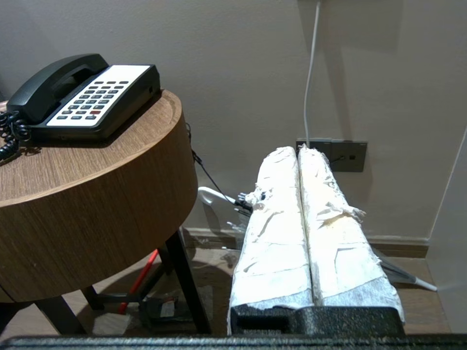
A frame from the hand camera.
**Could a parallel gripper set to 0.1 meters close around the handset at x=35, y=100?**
yes

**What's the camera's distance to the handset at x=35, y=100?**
431 millimeters

